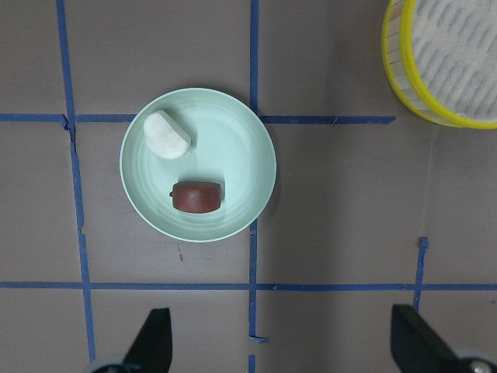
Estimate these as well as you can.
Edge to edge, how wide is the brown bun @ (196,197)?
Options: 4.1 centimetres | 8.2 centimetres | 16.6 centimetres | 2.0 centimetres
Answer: 4.1 centimetres
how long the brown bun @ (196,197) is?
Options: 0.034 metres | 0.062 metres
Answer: 0.062 metres
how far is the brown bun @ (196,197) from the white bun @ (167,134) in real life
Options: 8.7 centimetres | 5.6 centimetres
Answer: 8.7 centimetres
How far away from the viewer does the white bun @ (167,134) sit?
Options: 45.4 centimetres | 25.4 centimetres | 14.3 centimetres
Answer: 45.4 centimetres
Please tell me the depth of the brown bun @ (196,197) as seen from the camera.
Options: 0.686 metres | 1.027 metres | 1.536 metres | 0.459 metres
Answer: 0.459 metres
